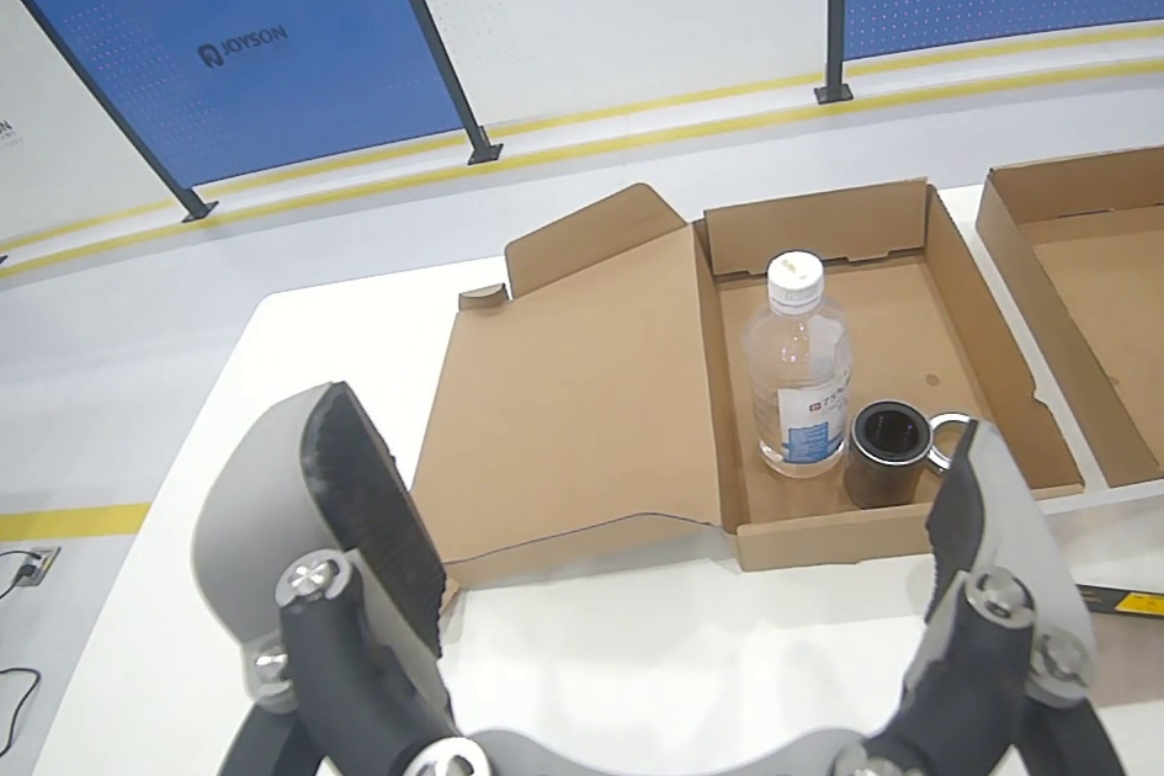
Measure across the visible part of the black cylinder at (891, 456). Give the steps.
True span ≈ 4.4 cm
Opposite edges: (848, 449), (922, 462)
Span in the image = √((922 - 848)² + (462 - 449)²) = 75 px
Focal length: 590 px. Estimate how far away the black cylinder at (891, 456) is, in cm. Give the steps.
Depth = focal length · true span / span in the image = 590 · 4.4 / 75 = 34.6 cm
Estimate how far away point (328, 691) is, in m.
0.072
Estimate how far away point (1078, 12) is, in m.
2.116
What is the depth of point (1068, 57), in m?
2.179
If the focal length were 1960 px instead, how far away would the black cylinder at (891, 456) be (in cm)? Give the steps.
Depth = focal length · true span / span in the image = 1960 · 4.4 / 75 = 115.0 cm
